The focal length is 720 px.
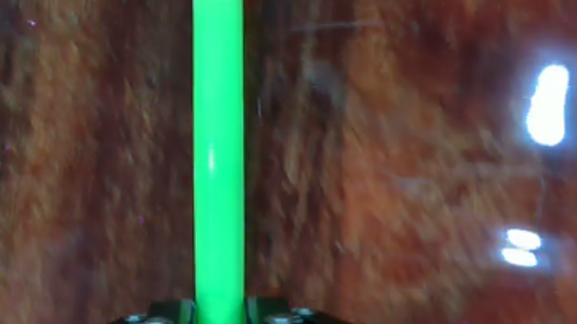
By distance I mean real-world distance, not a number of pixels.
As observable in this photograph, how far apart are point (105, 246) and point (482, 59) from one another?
20.3cm

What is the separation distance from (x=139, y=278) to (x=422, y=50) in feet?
0.58

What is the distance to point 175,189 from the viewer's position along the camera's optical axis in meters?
0.35

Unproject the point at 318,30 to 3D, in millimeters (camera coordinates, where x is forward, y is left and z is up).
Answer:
(340, -14, 62)

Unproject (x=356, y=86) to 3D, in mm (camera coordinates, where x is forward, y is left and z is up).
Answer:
(344, -32, 36)

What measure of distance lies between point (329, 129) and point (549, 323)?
0.14 m

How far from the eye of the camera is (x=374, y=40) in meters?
0.34

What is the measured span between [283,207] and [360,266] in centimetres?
4.7

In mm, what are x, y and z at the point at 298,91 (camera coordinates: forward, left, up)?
(344, -5, 34)

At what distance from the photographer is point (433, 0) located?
33.7 centimetres

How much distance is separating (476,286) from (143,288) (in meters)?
0.16

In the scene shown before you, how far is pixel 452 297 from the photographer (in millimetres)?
359

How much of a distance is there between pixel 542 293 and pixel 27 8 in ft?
0.93

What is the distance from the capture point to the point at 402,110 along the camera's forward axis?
1.133 feet

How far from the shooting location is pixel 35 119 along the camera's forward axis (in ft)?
1.14

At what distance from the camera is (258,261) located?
0.36m

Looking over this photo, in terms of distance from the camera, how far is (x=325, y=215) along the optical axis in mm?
353

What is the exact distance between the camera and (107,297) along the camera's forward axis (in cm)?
36.0
